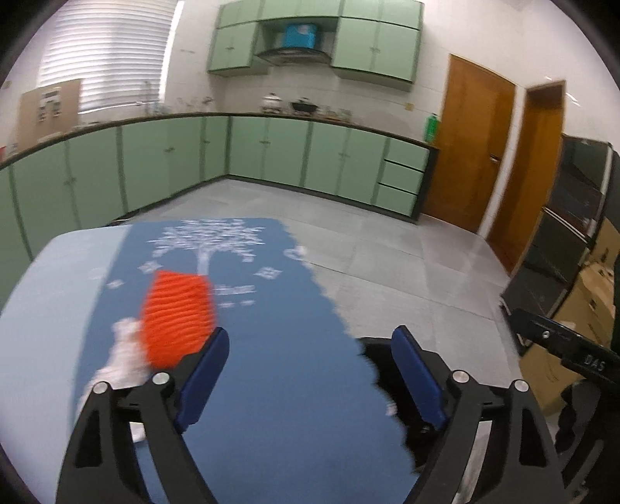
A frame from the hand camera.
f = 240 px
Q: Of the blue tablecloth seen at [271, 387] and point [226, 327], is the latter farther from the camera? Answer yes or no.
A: yes
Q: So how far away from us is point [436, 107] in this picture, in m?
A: Estimated at 1.824 m.
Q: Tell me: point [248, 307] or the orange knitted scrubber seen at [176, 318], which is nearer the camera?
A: The orange knitted scrubber seen at [176, 318] is in front.
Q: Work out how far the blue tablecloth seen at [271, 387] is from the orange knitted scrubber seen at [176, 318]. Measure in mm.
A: 111 mm
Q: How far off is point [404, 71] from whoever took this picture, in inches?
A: Somewhere near 57.4 in.
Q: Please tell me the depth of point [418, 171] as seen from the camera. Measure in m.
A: Looks like 1.821 m.
